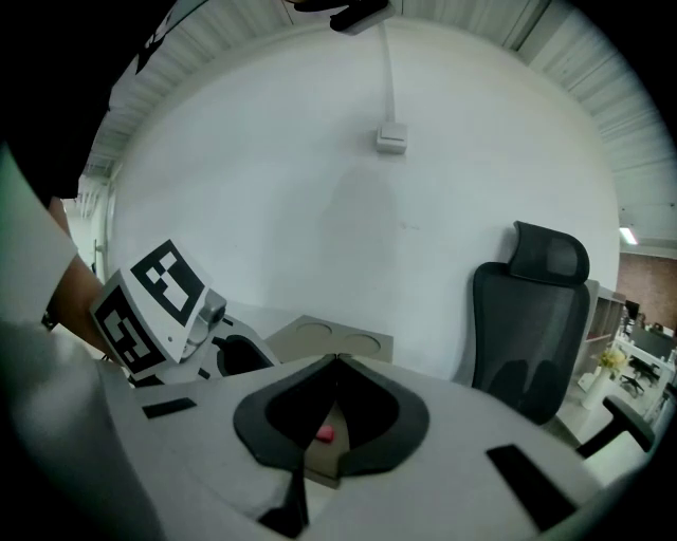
[request] How far is the spot at pixel (203, 173) from where the picture was taken? Answer in cm. Answer in JSON.
[reply] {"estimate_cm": 51.8}
[request] Looking at this photo, would you say the spot at pixel (284, 356) is nearer to the camera than the spot at pixel (457, 182)? Answer in JSON.
[reply] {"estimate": true}
[request] Please tell me the depth of the spot at pixel (326, 248) as seen from the camera. Answer in cm. Answer in JSON.
[reply] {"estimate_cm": 47.4}
[request] What's the distance from my viewpoint to the spot at pixel (263, 297)? Answer in cm. Answer in JSON.
[reply] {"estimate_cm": 52.6}
[request] I need to know which is nearer the camera, the spot at pixel (395, 138) or the spot at pixel (299, 138). Answer in JSON.
[reply] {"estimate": "spot at pixel (395, 138)"}
[request] Give an estimate of the distance between the spot at pixel (299, 138) and the spot at pixel (326, 248). Answer in cm. Answer in JSON.
[reply] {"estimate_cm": 39.3}
